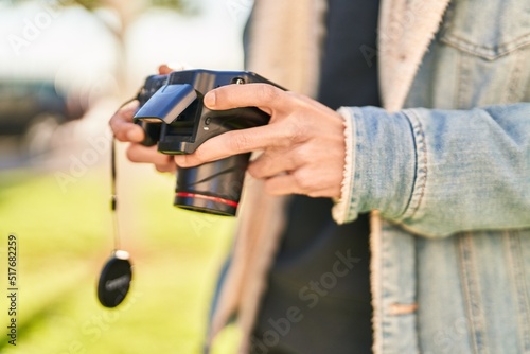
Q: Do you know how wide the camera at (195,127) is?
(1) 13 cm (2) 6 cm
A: 1
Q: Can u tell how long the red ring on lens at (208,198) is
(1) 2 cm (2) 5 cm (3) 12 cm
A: 2
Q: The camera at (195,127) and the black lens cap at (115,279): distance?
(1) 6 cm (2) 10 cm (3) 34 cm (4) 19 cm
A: 4
